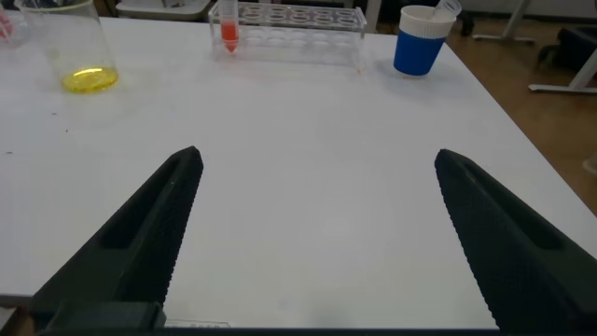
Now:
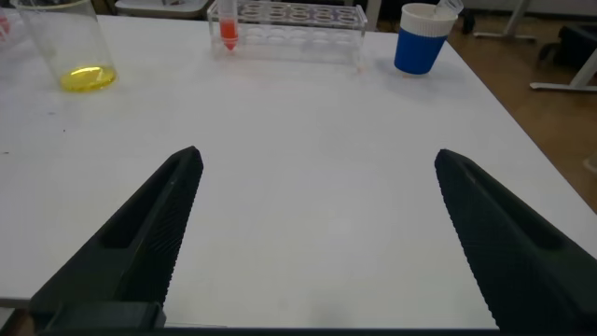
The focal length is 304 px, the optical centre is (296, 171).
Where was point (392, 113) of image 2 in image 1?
[391, 114]
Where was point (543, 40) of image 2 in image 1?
[542, 42]
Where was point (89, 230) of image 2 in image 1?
[91, 229]
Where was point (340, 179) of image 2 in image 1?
[340, 179]
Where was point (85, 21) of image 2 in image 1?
[87, 23]
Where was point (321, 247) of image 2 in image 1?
[321, 246]
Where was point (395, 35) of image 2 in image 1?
[395, 37]
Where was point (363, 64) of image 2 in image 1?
[363, 66]
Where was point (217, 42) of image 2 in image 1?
[218, 44]
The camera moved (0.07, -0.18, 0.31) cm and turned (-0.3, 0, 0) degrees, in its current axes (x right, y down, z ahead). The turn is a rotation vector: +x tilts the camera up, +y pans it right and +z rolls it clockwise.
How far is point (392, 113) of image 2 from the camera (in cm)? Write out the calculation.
Same point in image 1: (391, 114)
Lens distortion: small
Corrected for the turn = (391, 114) rotated by (0.3, 0, 0) degrees = (391, 112)
Disparity in x = 391 - 392 = -1 px, too small to triangulate
Depth by eye: about 40.4 cm
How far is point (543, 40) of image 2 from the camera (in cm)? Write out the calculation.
Same point in image 1: (542, 42)
Lens distortion: small
Corrected for the turn = (542, 42) rotated by (0.3, 0, 0) degrees = (543, 40)
Disparity in x = 543 - 543 = 0 px, too small to triangulate
Depth by eye: about 273.3 cm
